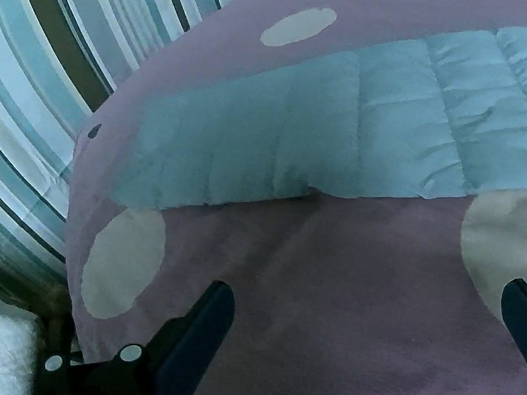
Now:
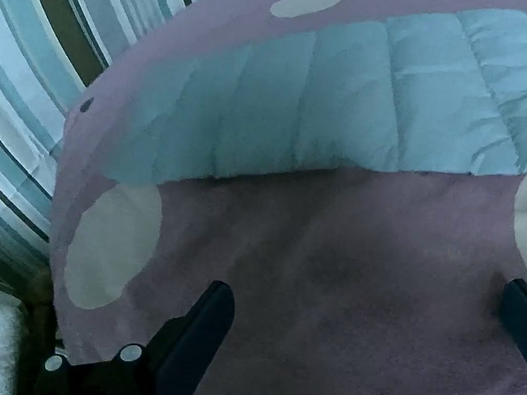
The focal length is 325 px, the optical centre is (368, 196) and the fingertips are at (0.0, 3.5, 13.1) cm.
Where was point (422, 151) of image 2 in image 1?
[379, 179]
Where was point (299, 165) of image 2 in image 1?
[276, 193]
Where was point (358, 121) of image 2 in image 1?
[326, 151]
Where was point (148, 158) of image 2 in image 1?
[151, 185]
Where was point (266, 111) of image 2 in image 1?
[250, 143]
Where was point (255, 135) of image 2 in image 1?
[240, 166]
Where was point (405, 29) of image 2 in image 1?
[376, 59]
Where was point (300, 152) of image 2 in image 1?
[277, 181]
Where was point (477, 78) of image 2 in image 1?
[438, 104]
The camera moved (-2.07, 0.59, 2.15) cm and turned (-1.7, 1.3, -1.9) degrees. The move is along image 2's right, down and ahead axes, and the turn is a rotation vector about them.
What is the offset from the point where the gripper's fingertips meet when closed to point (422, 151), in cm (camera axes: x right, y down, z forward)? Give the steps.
In image 1: (379, 179)
Lens distortion: small
Corrected for the turn = (379, 179) rotated by (1.7, -1.3, 1.9) degrees = (372, 170)
Parallax in x = 372 − 422 = -50 px
Pixels from centre = 372 − 368 = 4 px
Depth = (focal length × move right − pixels from centre × move ahead) / parallax = (325 × (-2.07) − 4 × 2.15) / (-50) = (-672.75 − 8.6) / (-50) = -681.35 / (-50) = 13.6 cm
Right of the camera = (x − centre x) × depth / focal length = (422 − 368) × 13.6 / 325 = 2.3 cm
Down from the camera = (y − centre y) × depth / focal length = (151 − 196) × 13.6 / 325 = -1.9 cm
Offset = (right, down, depth) − fingertips = (2.3, -1.9, 13.6) − (0.0, 3.5, 13.1) = (2.3, -5.4, 0.5) cm
Between the fingers? no
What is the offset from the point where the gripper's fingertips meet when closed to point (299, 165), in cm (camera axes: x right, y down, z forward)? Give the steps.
In image 1: (276, 193)
Lens distortion: small
Corrected for the turn = (276, 193) rotated by (1.7, -1.3, 1.9) degrees = (268, 180)
Parallax in x = 268 − 299 = -31 px
Pixels from centre = 268 − 368 = -100 px
Depth = (focal length × move right − pixels from centre × move ahead) / parallax = (325 × (-2.07) − (-100) × 2.15) / (-31) = (-672.75 − (-215)) / (-31) = -457.75 / (-31) = 14.8 cm
Right of the camera = (x − centre x) × depth / focal length = (299 − 368) × 14.8 / 325 = -3.1 cm
Down from the camera = (y − centre y) × depth / focal length = (165 − 196) × 14.8 / 325 = -1.4 cm
Offset = (right, down, depth) − fingertips = (-3.1, -1.4, 14.8) − (0.0, 3.5, 13.1) = (-3.1, -4.9, 1.7) cm
Between the fingers? no
